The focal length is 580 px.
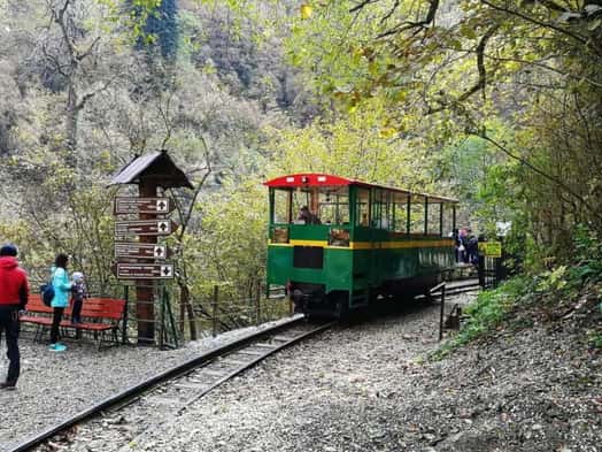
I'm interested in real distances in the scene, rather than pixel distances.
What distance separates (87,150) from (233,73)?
70.5 feet

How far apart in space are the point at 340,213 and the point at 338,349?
3.08 meters

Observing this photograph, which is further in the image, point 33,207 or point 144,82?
point 144,82

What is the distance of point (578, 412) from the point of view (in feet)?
13.5

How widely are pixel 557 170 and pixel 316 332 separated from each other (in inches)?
196

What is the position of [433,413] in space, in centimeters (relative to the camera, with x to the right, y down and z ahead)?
(114, 161, 500)

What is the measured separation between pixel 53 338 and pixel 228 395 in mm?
4107

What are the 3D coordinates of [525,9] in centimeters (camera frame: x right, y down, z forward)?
(232, -223, 603)

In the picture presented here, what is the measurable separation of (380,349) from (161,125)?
39.9 feet

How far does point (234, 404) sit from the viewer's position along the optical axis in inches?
253

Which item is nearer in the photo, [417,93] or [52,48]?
[417,93]

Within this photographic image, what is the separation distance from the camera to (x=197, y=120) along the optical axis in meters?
20.2

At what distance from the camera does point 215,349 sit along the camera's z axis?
8.96 meters

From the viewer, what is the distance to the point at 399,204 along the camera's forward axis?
43.2 feet

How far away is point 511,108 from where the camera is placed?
12.4 m

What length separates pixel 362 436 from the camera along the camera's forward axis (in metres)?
4.77

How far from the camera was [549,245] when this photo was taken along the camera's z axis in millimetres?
8764

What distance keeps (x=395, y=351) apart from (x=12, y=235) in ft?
29.6

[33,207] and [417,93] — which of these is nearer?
[417,93]

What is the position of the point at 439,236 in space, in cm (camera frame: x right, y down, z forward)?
(375, 28, 1576)

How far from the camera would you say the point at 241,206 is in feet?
54.7

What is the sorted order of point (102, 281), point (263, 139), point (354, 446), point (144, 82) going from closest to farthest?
point (354, 446), point (102, 281), point (144, 82), point (263, 139)

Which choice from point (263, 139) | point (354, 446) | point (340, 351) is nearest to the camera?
point (354, 446)
